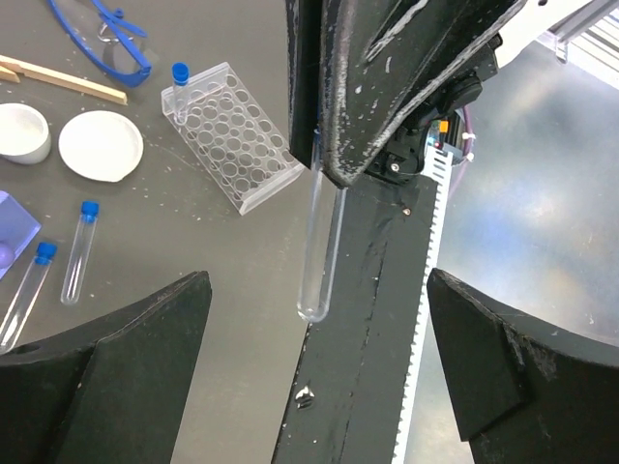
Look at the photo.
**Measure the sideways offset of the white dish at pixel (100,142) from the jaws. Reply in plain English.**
19.5cm to the left, approximately.

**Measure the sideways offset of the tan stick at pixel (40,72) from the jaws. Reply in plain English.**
25.1cm to the left, approximately.

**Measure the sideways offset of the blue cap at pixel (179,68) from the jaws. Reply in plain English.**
11.2cm to the left, approximately.

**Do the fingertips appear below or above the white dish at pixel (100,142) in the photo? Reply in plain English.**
In the photo, the fingertips are below the white dish at pixel (100,142).

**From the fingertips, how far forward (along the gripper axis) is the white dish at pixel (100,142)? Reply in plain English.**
Around 19.5cm to go.

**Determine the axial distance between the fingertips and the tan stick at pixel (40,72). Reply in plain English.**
Approximately 24.3cm.

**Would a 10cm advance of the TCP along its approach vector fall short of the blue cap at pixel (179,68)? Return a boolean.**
true

